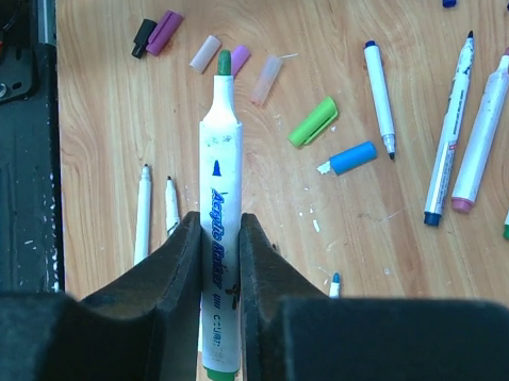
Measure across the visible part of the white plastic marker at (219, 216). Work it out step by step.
Physical size: about 1.2 cm
Edge pixels: (200, 216), (240, 216)
Size in the image = 240 - 200 = 40 px
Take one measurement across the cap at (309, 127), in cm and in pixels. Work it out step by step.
Physical size: about 4.1 cm
Edge pixels: (293, 144), (335, 103)
Size in the image = sqrt((335 - 293)^2 + (144 - 103)^2) = 59 px
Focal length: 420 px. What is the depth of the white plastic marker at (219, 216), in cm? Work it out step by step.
Distance = focal length * physical size / size in the image = 420 * 1.2 / 40 = 12.6 cm
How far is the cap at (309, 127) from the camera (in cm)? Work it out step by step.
Distance = focal length * physical size / size in the image = 420 * 4.1 / 59 = 29.2 cm
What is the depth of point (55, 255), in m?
0.349
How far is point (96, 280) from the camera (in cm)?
33.1
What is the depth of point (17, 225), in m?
0.366
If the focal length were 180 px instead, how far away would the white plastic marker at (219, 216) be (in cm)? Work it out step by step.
Distance = focal length * physical size / size in the image = 180 * 1.2 / 40 = 5.4 cm
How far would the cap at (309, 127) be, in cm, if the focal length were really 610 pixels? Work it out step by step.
Distance = focal length * physical size / size in the image = 610 * 4.1 / 59 = 42.4 cm
